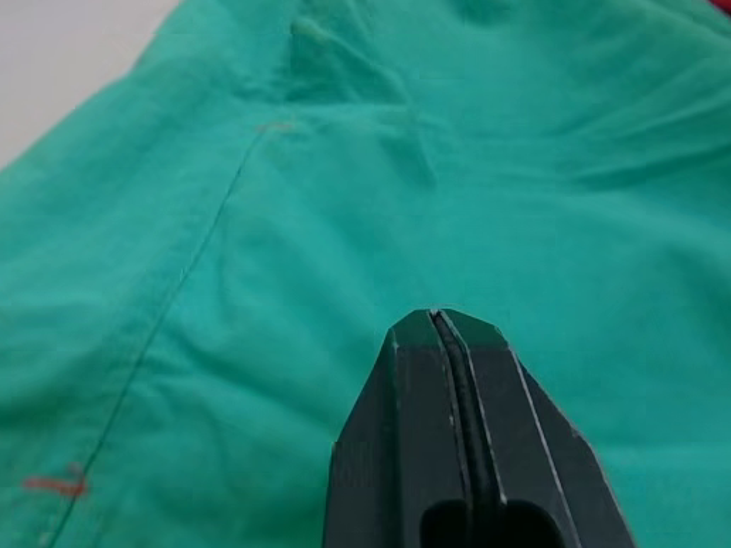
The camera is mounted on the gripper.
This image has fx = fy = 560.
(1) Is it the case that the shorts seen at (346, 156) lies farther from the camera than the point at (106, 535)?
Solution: Yes
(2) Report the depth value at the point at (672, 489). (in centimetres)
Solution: About 8.9 centimetres.
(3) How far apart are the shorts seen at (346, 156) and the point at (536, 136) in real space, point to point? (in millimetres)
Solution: About 59 millimetres apart.
